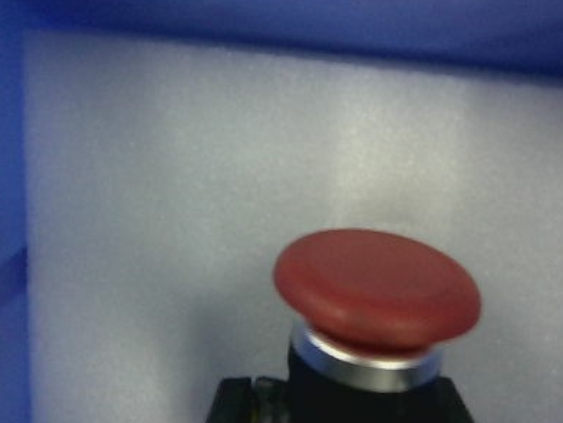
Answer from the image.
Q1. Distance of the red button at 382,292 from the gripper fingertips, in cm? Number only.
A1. 4.5

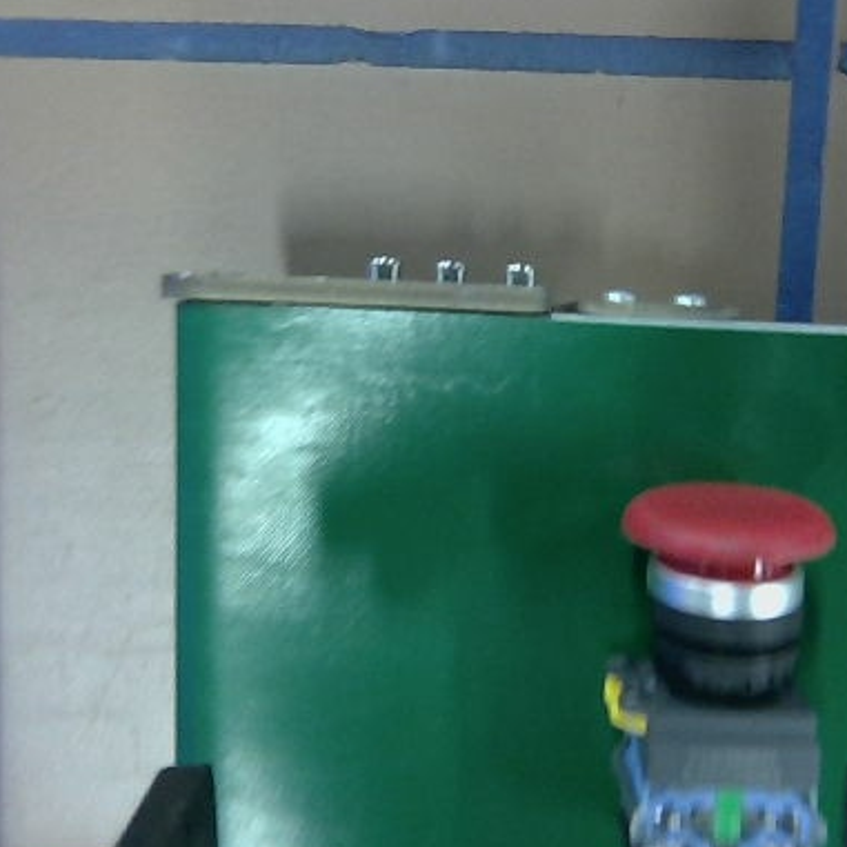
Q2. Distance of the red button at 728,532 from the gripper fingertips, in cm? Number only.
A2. 6.9

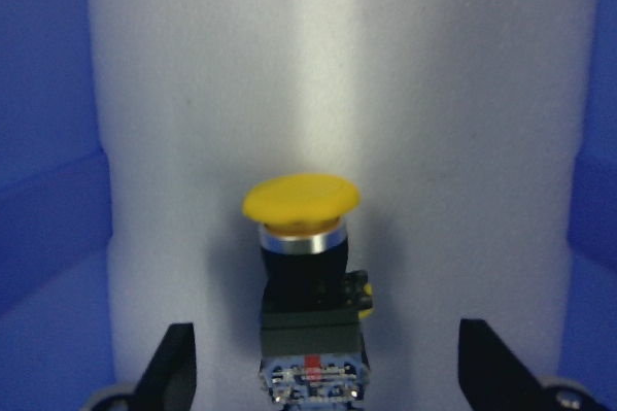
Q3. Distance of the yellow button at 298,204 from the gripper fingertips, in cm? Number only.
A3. 4.7

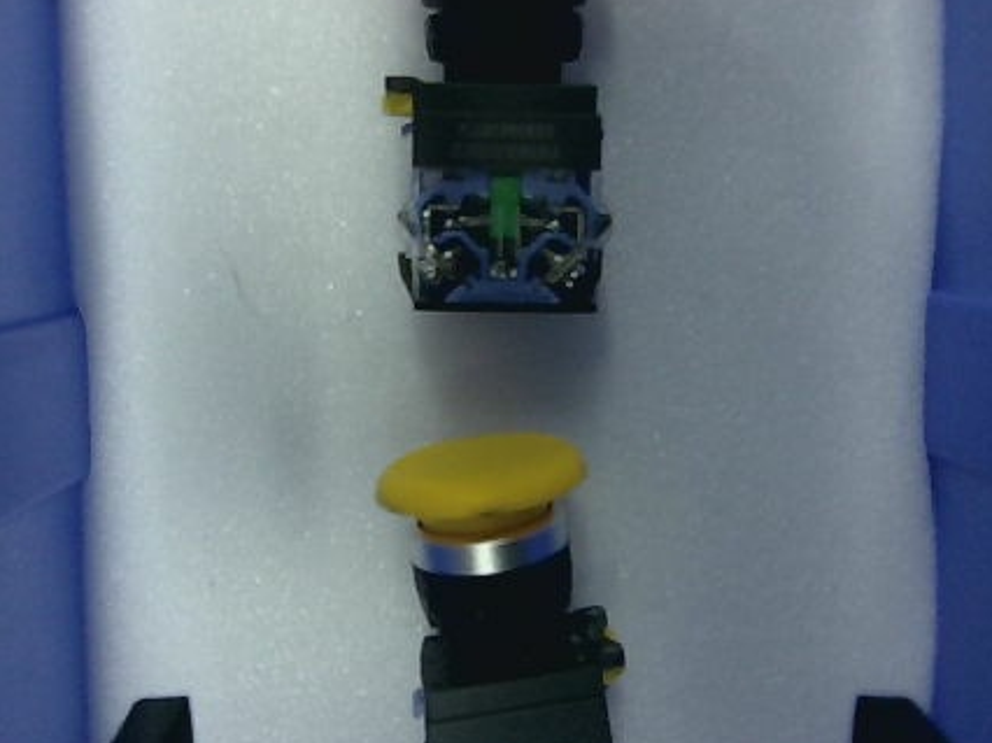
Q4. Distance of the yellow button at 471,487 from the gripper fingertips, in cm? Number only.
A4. 4.5

